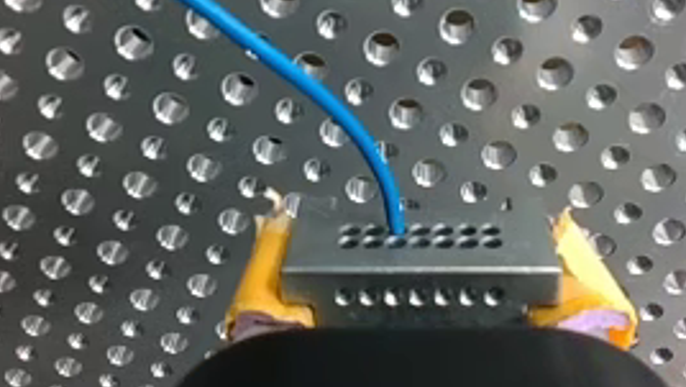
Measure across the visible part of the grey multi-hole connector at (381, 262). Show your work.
Physical size: about 4.0 cm
Opposite edges: (285, 262), (556, 262)
Size in pixels = 556 - 285 = 271 px
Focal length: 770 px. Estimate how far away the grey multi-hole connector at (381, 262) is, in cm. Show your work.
Depth = focal length * physical size / size in pixels = 770 * 4.0 / 271 = 11.4 cm
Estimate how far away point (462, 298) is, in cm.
11.5
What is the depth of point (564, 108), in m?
0.203
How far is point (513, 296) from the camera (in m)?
0.114
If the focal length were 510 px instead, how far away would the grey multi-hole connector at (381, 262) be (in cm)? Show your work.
Depth = focal length * physical size / size in pixels = 510 * 4.0 / 271 = 7.5 cm
